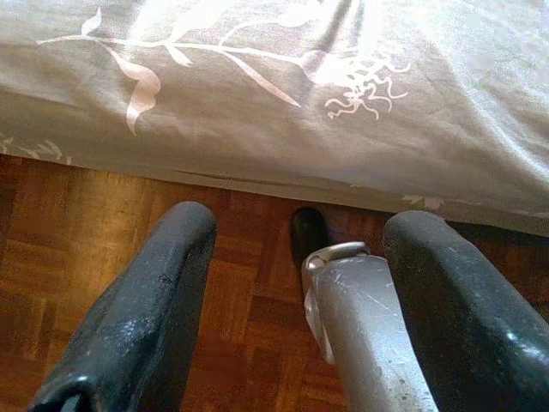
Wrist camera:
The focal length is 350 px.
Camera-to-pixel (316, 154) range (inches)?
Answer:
10.0 inches
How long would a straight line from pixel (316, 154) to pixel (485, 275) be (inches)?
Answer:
7.7 inches
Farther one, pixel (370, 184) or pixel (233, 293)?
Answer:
pixel (233, 293)
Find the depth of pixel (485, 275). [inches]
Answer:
2.6 inches
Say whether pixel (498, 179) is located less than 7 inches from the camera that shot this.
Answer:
no
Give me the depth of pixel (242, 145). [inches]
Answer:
9.7 inches
